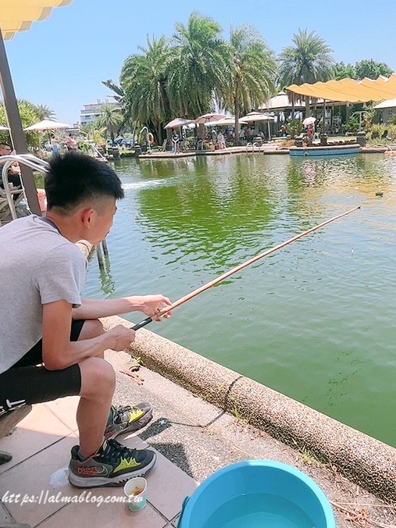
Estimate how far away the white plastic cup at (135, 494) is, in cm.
168.0
